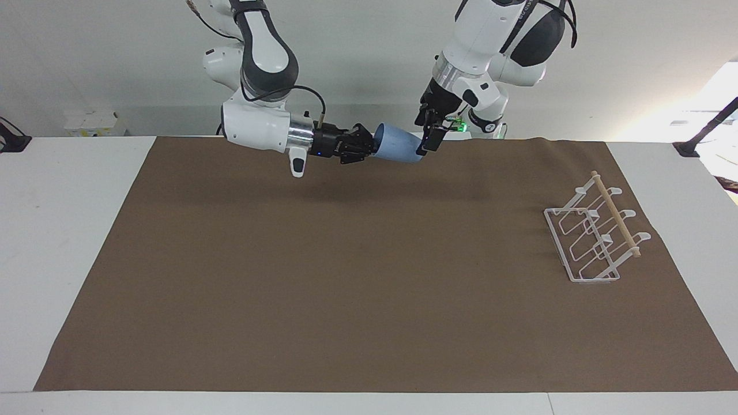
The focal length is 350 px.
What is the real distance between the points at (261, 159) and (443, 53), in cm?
75.0
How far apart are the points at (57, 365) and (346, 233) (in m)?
0.731
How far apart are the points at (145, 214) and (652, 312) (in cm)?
140.8
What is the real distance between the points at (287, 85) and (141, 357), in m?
0.698
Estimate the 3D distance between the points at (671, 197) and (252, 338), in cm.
132.0
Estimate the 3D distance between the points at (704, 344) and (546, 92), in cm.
138.1
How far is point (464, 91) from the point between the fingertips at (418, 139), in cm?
19.5
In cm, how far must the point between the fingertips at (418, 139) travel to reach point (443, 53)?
22.1
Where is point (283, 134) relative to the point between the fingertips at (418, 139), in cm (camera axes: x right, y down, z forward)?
-28.4, 0.9, -9.2
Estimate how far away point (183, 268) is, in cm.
94.4
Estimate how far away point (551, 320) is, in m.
0.878
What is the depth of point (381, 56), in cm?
167.4
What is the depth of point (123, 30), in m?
1.524
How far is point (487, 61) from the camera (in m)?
0.599
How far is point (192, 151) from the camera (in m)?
1.191
